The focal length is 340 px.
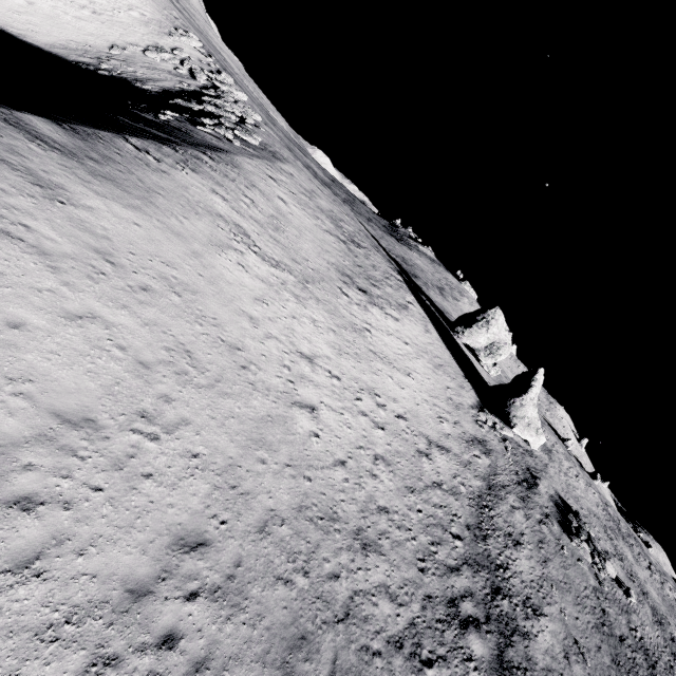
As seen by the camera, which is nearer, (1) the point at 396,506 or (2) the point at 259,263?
(1) the point at 396,506

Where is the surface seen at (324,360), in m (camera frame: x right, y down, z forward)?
(-0.75, 1.28, 19.11)

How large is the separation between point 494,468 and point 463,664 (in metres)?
15.1

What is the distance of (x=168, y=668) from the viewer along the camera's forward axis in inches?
272

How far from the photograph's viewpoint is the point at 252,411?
13.1 meters

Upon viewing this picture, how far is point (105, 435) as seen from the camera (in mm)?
8422

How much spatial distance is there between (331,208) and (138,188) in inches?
1028

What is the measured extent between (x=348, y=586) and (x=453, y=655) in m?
5.67

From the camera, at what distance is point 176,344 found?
11.8 meters

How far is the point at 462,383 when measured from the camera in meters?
32.8

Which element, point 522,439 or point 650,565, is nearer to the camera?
point 522,439

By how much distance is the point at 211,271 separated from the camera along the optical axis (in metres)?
15.4

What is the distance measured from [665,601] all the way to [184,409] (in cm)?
4684

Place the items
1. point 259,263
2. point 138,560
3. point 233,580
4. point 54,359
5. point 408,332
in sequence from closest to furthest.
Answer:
1. point 138,560
2. point 54,359
3. point 233,580
4. point 259,263
5. point 408,332

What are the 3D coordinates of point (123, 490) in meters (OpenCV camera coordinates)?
(-5.14, 3.65, 8.09)

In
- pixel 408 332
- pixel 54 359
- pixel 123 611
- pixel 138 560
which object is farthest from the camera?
pixel 408 332

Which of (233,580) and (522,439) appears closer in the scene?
(233,580)

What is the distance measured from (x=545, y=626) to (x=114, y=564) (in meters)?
21.7

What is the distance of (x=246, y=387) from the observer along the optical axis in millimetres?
13500

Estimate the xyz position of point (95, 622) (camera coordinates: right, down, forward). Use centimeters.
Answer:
(-464, 544, 646)

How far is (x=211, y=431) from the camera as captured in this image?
36.5 ft

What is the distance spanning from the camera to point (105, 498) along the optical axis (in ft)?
25.3

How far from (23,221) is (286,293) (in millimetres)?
11794
